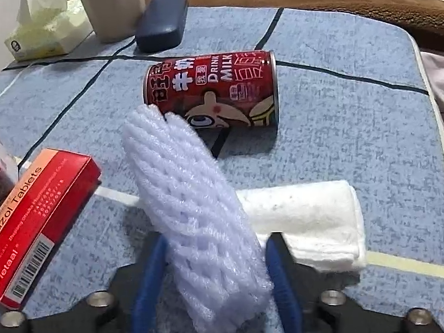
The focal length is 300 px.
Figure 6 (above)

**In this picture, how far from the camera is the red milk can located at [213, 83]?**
18.0 centimetres.

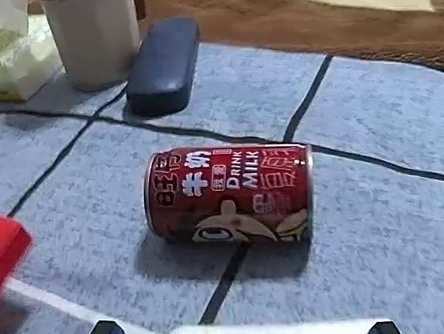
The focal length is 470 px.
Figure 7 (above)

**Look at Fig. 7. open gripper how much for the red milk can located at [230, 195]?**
5.1 centimetres.

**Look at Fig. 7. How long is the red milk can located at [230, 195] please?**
8.6 centimetres.

